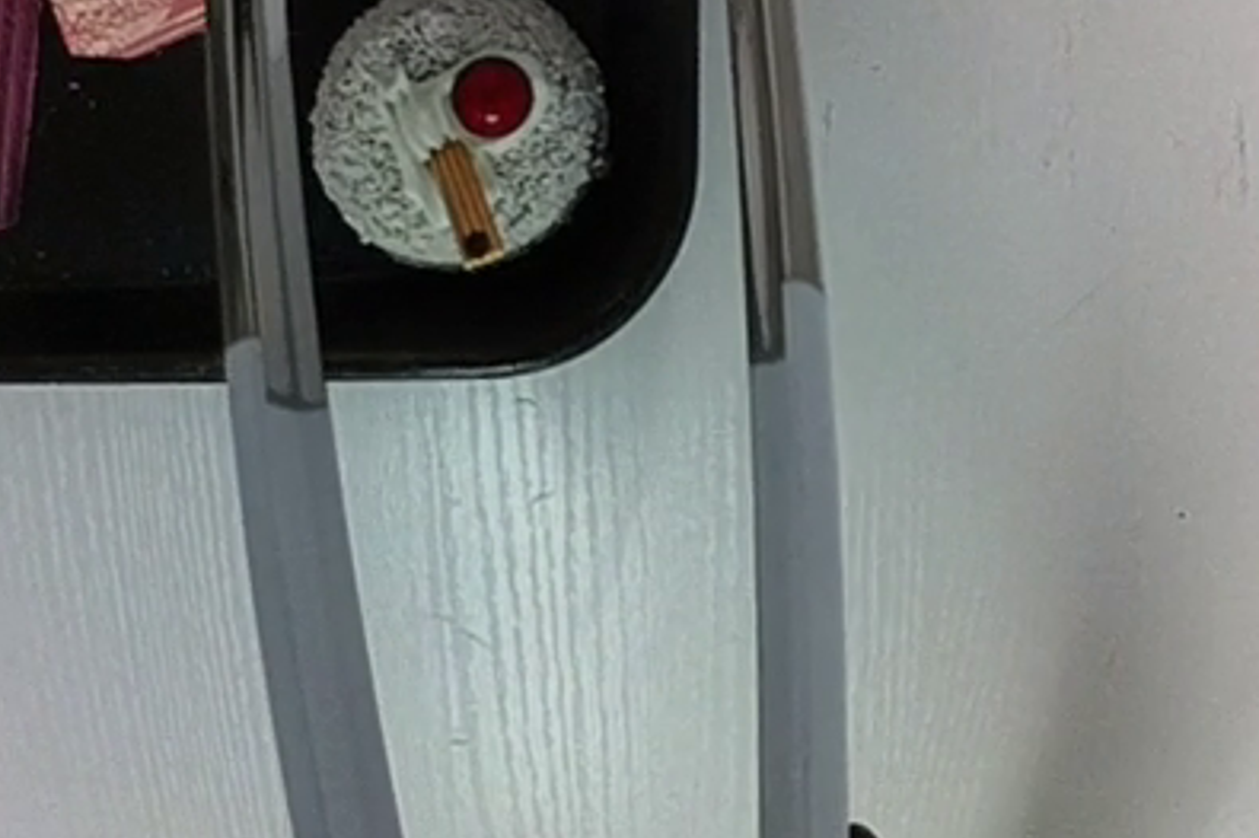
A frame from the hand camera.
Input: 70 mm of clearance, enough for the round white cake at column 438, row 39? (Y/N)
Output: Y
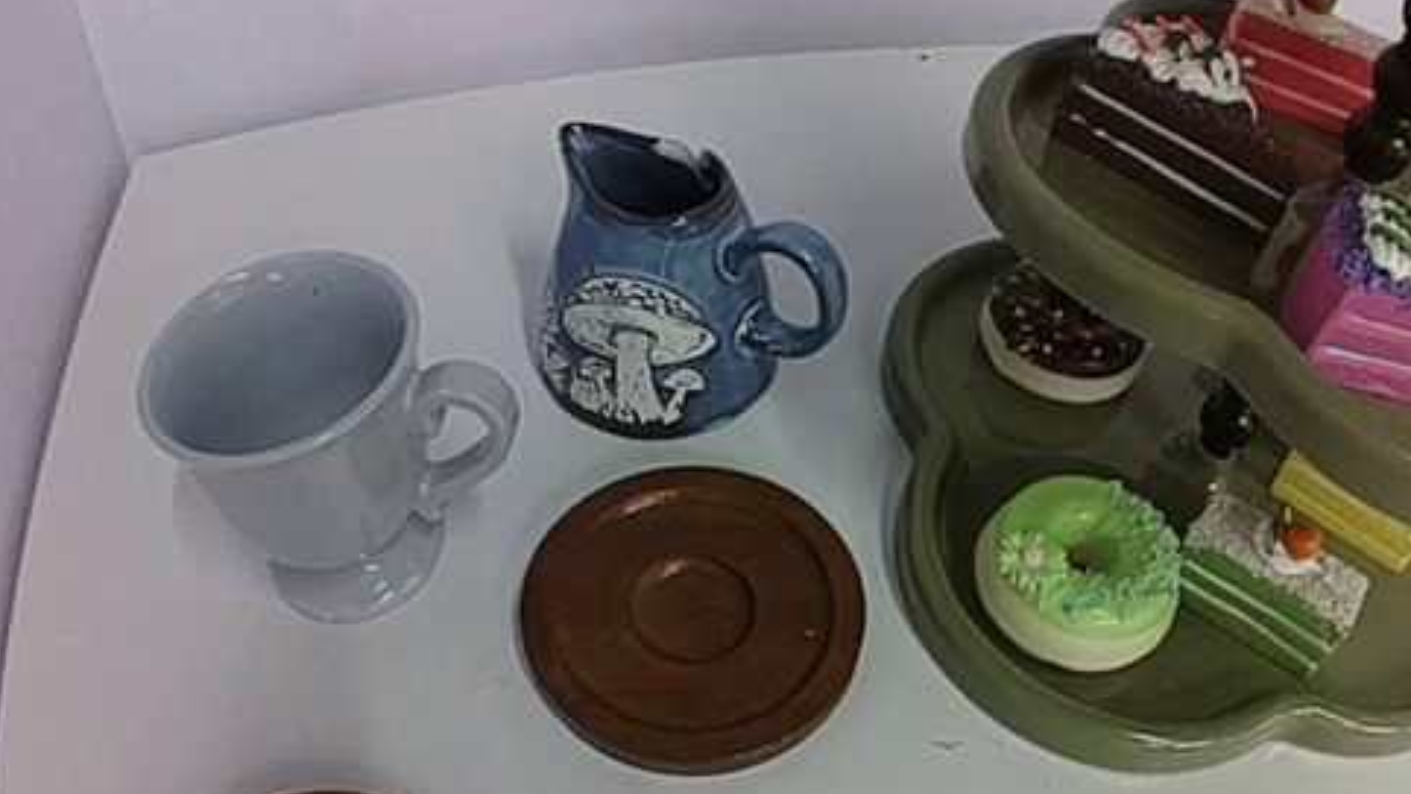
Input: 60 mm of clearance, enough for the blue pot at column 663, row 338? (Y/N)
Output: N
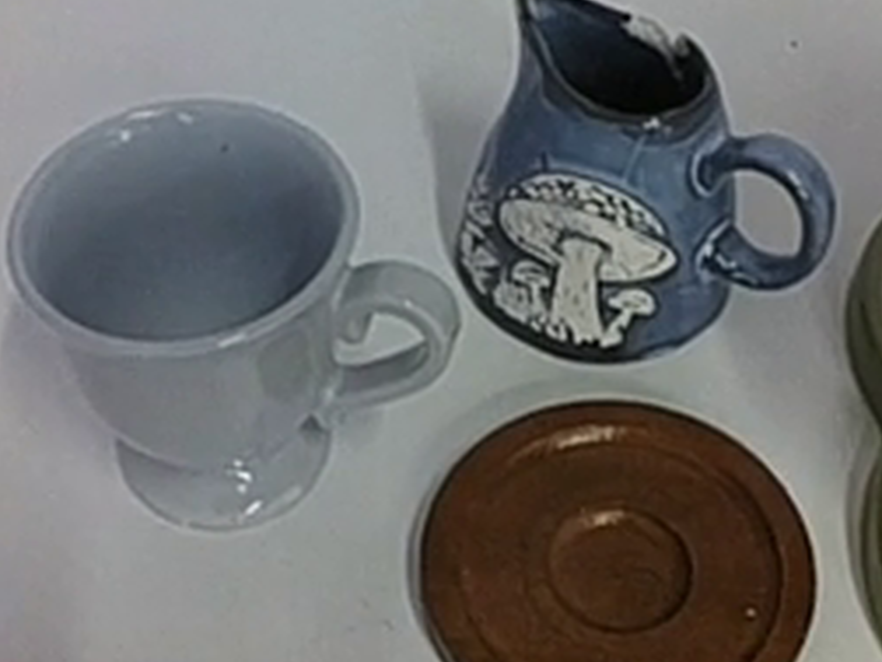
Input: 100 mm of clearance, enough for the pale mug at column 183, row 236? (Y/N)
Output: Y
